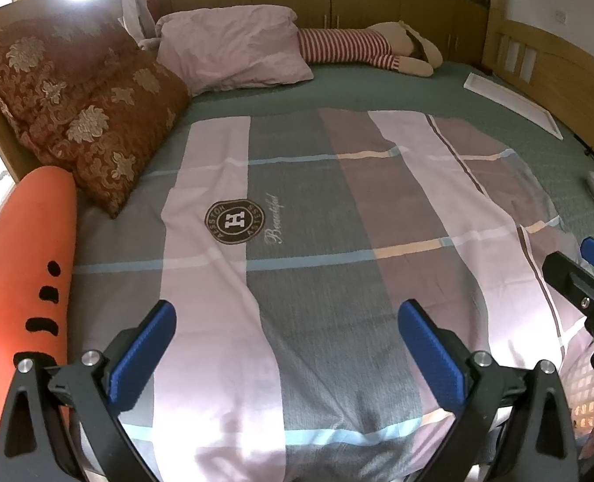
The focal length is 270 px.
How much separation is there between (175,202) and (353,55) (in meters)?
0.892

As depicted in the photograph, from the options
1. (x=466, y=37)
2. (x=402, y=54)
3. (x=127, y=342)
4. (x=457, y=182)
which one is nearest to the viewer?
(x=127, y=342)

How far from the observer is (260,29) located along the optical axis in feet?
2.208

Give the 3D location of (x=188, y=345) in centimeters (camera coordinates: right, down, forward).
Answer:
(-11.0, 11.0, 24.8)

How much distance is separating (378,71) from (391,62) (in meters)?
0.079

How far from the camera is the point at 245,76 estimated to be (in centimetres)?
65.5

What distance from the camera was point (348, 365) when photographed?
0.782ft

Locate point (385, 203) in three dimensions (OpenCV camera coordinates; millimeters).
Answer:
(130, -53, 378)

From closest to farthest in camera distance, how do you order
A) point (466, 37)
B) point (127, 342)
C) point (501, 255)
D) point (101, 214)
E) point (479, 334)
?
point (127, 342), point (479, 334), point (501, 255), point (101, 214), point (466, 37)

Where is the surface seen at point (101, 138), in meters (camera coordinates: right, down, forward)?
(-0.313, -0.161, 0.326)

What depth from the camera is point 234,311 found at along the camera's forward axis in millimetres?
275

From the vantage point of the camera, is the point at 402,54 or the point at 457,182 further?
the point at 402,54

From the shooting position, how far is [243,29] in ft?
2.184

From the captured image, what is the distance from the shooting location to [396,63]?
0.820 m

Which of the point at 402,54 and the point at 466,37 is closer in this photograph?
the point at 402,54

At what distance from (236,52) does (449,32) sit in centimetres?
130.0

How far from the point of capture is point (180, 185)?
0.406 meters

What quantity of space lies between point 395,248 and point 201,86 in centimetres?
68.1

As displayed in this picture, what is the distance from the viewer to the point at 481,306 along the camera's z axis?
26.6cm

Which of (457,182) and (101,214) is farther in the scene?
(457,182)

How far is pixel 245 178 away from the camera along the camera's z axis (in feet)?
1.360

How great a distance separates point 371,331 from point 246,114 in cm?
53.2

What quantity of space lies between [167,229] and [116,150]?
17.2 cm
